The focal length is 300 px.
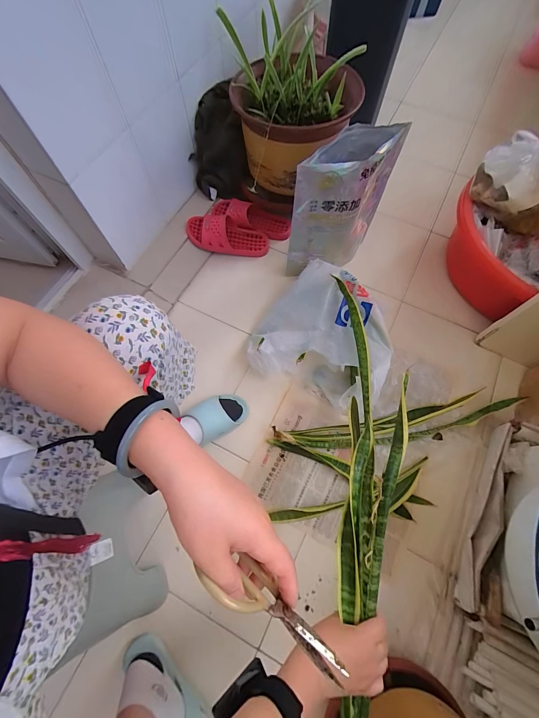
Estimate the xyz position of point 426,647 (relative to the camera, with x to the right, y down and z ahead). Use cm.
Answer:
(32.0, 58.9, 62.0)

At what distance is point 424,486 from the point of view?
2.328 ft

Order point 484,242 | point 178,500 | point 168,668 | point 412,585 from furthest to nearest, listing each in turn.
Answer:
1. point 484,242
2. point 412,585
3. point 168,668
4. point 178,500

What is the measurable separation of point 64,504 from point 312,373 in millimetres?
571

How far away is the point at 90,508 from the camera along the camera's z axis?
523mm

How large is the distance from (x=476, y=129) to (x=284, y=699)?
5.757 ft

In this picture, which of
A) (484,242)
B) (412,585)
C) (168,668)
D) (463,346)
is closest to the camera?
(168,668)

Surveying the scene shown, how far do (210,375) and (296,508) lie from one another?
382 millimetres

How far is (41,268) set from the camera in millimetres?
882

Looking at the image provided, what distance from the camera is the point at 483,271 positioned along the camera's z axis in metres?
0.77

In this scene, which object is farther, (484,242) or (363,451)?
(484,242)

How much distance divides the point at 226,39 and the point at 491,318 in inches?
37.89

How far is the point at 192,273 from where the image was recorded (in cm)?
92.4

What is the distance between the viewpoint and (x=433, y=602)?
0.63 metres

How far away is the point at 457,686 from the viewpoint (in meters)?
0.59

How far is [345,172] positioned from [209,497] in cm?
65.9

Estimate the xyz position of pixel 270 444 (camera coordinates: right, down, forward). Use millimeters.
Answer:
(3, 208, 739)

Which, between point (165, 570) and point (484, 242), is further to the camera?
point (484, 242)

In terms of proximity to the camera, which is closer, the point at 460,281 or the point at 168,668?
the point at 168,668

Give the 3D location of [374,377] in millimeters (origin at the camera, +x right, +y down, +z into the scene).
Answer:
(233, 41, 673)

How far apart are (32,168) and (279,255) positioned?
1.997ft

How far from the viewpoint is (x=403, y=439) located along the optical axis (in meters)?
0.47

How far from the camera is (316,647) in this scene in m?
0.24
